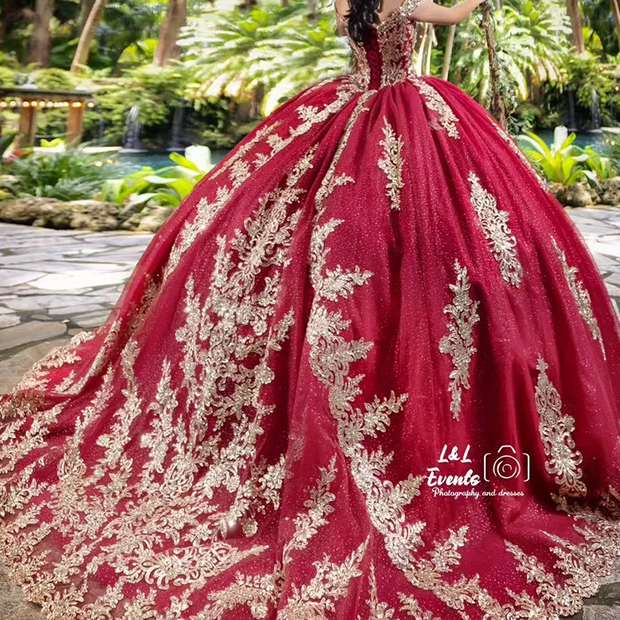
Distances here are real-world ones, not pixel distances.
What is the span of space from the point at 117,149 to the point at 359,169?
6.30 metres

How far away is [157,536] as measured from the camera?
144cm

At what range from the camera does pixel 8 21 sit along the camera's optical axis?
23.8 ft

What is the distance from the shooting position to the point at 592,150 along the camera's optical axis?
24.6 ft

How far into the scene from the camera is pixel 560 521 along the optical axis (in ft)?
4.94

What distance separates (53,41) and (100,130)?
1112 mm

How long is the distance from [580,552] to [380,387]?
562 mm

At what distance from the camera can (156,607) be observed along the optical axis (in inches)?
49.5

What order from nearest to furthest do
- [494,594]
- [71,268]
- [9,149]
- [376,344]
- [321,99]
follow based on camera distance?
[494,594], [376,344], [321,99], [71,268], [9,149]

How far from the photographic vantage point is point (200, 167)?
20.8 feet

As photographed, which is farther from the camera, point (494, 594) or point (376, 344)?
point (376, 344)

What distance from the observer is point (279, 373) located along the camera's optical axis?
153cm

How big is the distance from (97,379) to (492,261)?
122 centimetres

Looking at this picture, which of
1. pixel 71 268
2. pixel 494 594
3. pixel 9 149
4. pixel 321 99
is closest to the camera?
pixel 494 594

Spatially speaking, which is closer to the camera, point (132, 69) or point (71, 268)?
point (71, 268)

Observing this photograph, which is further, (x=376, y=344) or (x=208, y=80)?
(x=208, y=80)

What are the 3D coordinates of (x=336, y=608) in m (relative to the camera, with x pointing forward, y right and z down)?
(1.20, 0.05, 0.55)

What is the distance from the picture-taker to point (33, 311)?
3296 millimetres

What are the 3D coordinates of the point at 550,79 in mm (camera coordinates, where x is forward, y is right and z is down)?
(8006, 2933, -2813)

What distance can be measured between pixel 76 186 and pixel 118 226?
1.00 m

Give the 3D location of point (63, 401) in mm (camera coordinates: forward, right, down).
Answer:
(2024, -768, 285)

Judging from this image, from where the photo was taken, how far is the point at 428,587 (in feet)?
4.21

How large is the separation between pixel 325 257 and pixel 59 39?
7.10 meters
